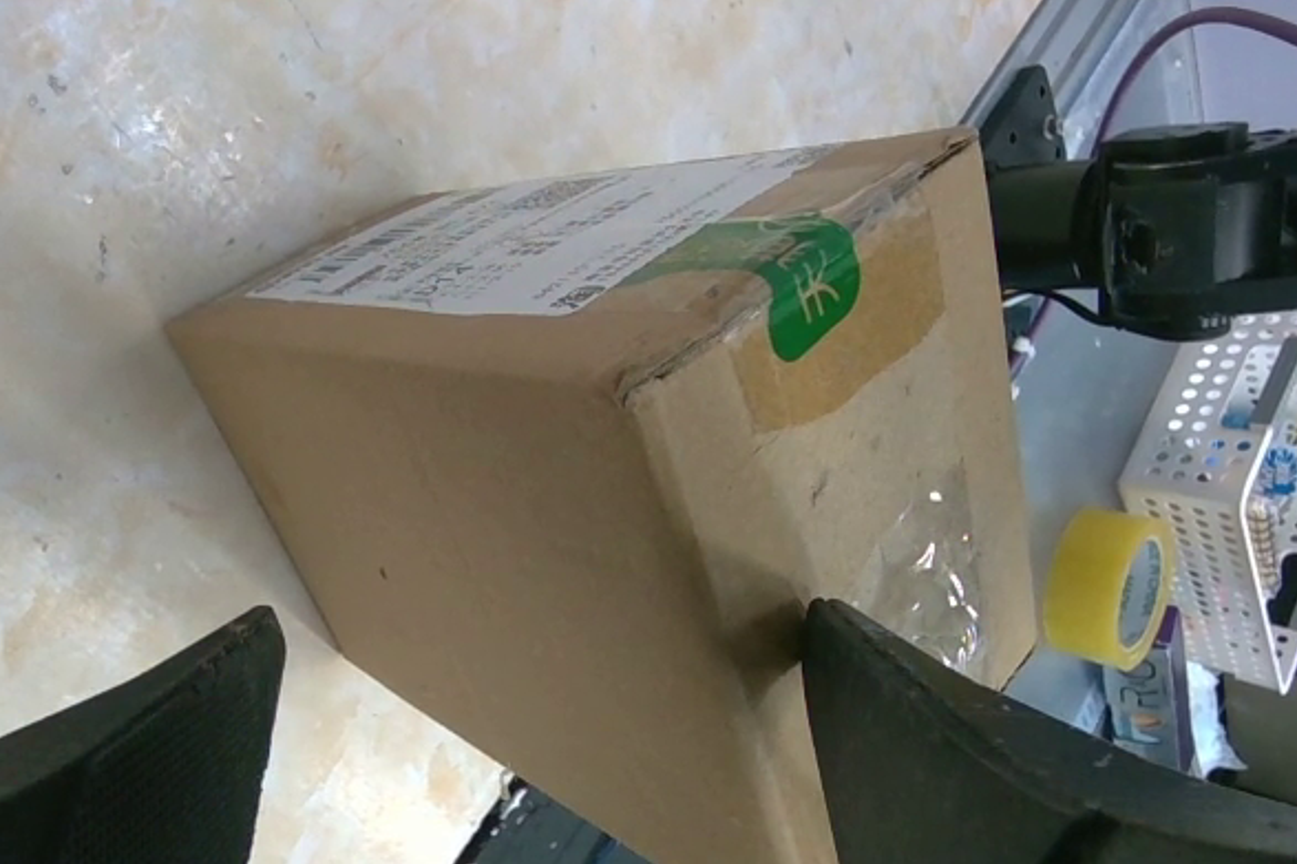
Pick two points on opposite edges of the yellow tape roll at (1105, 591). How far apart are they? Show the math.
Physical size ≈ 10.1 cm
Edges: (1088, 657), (1129, 515)
Apparent size = √((1129 - 1088)² + (657 - 515)²) = 148 px
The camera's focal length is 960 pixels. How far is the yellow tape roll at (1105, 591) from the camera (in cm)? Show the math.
Depth = focal length × physical size / apparent size = 960 × 10.1 / 148 = 65.5 cm
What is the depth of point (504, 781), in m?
0.36
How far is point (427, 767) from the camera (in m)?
0.34
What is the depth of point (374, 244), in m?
0.25
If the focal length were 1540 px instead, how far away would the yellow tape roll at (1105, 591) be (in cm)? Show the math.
Depth = focal length × physical size / apparent size = 1540 × 10.1 / 148 = 105.1 cm
